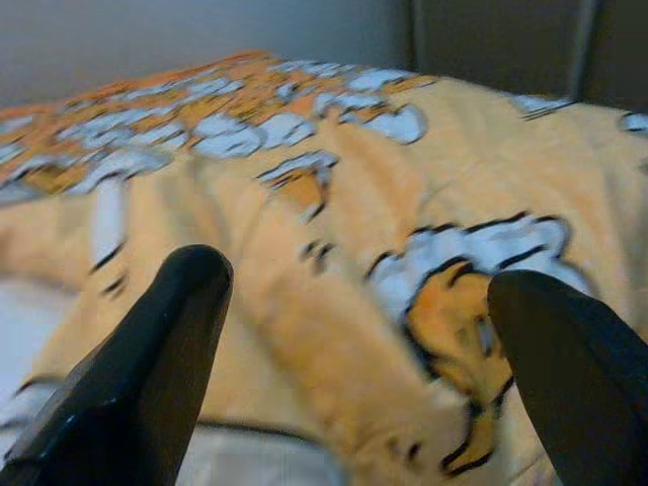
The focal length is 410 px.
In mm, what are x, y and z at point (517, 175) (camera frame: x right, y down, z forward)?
(179, -66, 385)

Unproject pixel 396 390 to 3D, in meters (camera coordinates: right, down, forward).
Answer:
(0.041, 0.083, 0.240)

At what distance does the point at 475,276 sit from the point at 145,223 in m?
0.245

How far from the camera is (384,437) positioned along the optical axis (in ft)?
0.828

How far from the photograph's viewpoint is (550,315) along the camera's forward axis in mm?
81

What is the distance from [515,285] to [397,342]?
0.146 metres

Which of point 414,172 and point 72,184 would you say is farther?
point 72,184

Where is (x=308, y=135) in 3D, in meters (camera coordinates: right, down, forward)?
(-0.025, -0.152, 0.566)

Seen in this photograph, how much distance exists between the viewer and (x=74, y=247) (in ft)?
1.218

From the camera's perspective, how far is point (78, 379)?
0.200ft

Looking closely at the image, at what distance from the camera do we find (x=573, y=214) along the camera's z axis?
0.348 metres

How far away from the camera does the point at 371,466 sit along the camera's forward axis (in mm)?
237

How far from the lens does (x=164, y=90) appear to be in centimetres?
107.0

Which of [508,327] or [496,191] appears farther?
[496,191]

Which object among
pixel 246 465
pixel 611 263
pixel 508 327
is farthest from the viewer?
pixel 611 263

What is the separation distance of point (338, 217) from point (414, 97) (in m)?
0.302

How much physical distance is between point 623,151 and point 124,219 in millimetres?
455

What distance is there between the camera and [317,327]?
10.16 inches

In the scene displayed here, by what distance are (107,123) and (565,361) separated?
1.016m

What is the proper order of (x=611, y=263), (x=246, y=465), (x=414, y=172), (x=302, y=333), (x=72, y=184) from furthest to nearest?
1. (x=72, y=184)
2. (x=414, y=172)
3. (x=611, y=263)
4. (x=302, y=333)
5. (x=246, y=465)

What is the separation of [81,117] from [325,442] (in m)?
1.035

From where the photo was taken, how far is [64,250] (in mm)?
380
